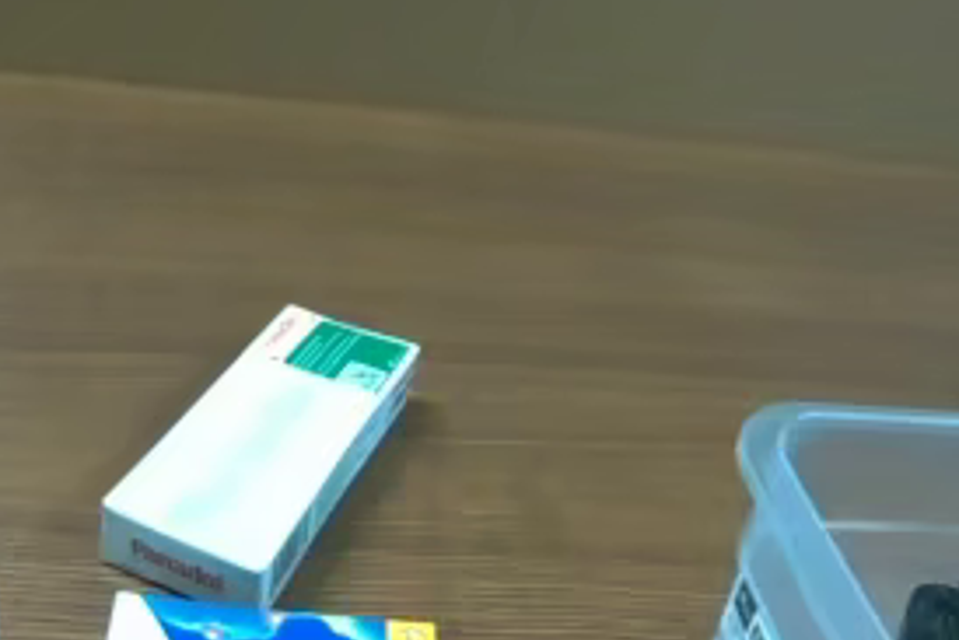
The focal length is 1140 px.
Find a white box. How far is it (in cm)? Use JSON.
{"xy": [215, 515], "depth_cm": 30.5}
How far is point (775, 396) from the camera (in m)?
0.436
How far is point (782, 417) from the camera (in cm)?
24.6
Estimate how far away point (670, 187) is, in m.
0.588
